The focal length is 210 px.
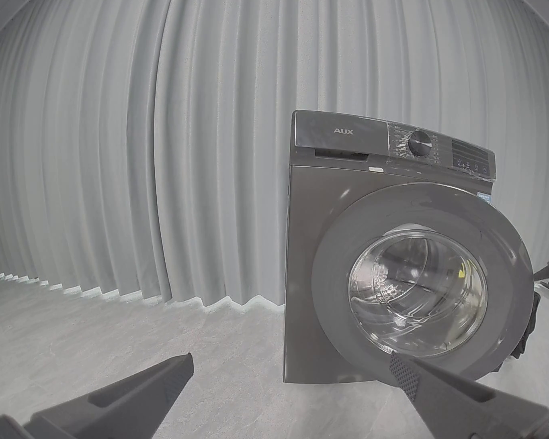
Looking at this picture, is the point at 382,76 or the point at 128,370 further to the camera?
the point at 382,76

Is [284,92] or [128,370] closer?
[128,370]

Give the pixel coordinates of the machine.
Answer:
(352, 264)

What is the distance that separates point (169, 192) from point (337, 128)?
86.7 centimetres

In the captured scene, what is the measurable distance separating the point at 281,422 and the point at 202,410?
0.263m

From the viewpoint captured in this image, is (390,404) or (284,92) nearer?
(390,404)

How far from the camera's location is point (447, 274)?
1.608ft

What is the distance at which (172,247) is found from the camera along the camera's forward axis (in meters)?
1.042

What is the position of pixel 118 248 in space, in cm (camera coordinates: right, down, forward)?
(-92.2, 13.9, 106.9)

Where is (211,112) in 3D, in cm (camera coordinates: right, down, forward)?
(-30.7, -52.3, 95.9)

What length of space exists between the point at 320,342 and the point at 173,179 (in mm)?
974

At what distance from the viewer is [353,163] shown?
0.449m

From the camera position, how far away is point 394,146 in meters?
0.430

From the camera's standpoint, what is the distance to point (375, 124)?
17.06 inches

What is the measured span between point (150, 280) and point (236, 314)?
550mm

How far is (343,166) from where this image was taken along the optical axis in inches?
17.88

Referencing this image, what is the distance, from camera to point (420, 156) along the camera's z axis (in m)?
0.426

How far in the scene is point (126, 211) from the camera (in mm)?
1009
